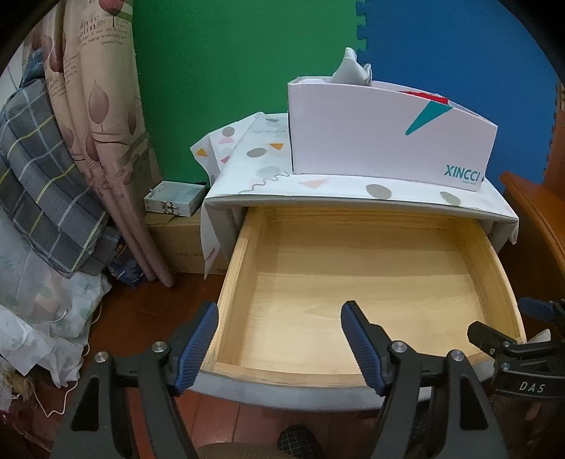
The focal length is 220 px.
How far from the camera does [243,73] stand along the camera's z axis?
0.432 metres

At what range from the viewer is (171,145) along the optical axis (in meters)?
0.585

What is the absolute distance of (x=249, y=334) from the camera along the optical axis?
258mm

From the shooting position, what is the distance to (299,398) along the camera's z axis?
11.5 cm

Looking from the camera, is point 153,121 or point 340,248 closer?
point 340,248

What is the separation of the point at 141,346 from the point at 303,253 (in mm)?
606

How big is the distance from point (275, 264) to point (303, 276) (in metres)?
0.047

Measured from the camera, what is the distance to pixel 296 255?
34.2 cm

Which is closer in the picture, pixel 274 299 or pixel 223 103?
pixel 274 299

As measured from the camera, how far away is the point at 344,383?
0.481 ft

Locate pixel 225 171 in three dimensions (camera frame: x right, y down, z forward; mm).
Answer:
(-73, -98, 277)

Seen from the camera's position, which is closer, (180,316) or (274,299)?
(274,299)

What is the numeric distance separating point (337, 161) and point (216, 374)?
9.74 inches

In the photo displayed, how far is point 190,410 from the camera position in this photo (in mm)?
410

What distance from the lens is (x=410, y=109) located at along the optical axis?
16.8 cm

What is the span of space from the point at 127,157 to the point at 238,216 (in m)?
0.329

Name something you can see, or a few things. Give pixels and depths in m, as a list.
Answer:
- patterned cloth (268, 170): 0.267 m
- white XINCCI box (388, 134): 0.197 m

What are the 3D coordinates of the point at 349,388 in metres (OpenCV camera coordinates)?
(0.048, 0.098, 0.117)
